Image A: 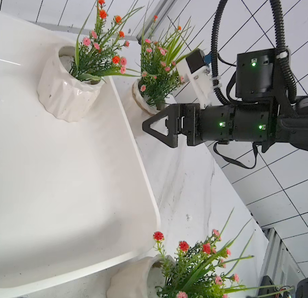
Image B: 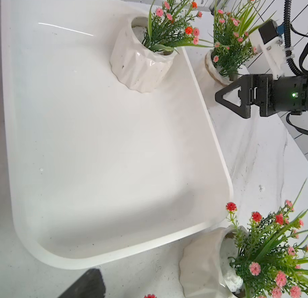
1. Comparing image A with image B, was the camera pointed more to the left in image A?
no
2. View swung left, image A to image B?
yes
